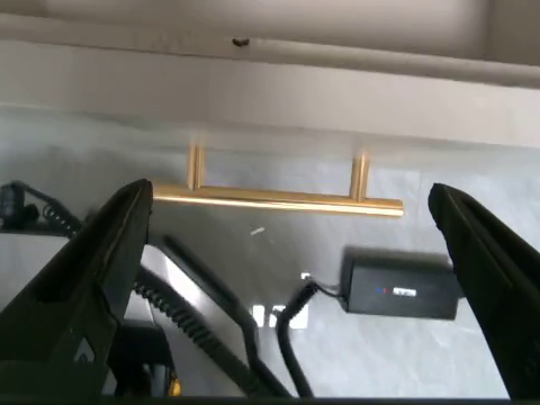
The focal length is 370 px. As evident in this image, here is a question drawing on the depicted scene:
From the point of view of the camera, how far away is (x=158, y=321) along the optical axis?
17.59 inches

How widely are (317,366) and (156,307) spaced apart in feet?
1.465

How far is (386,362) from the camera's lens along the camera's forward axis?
2.493 feet

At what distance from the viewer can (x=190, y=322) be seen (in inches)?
17.51

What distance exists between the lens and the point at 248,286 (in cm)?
71.7

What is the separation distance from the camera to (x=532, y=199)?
2.367ft

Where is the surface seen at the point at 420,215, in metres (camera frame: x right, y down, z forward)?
(0.290, 0.025, 0.717)

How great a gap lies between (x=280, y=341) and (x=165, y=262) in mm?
379

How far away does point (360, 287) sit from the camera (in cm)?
69.0

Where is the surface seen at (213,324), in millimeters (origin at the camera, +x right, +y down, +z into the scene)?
(-72, 153, 461)

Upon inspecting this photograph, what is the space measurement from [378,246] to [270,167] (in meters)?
0.263

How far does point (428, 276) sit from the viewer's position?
697mm

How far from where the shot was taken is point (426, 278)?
69.7 centimetres

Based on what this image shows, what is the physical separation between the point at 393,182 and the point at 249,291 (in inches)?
13.70

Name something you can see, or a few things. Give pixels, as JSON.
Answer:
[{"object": "handle", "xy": [279, 201]}]
